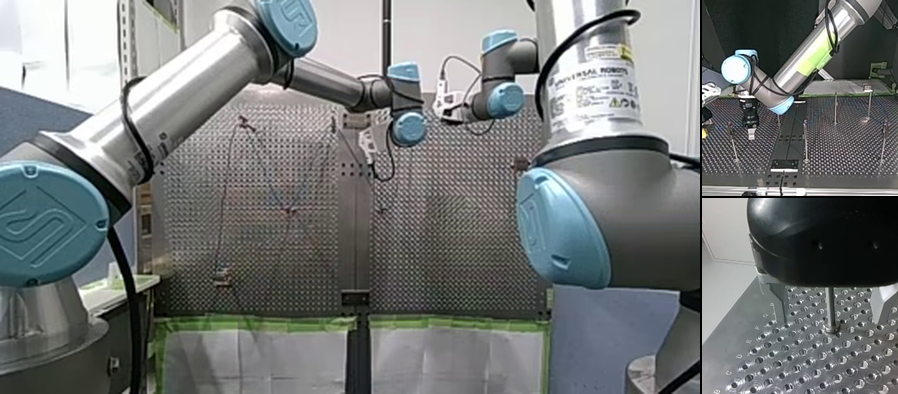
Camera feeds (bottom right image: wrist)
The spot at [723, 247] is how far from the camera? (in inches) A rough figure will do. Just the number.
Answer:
66
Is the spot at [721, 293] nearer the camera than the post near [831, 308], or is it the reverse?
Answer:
post near [831, 308]
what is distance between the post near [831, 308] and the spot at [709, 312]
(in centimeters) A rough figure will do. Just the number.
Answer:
126
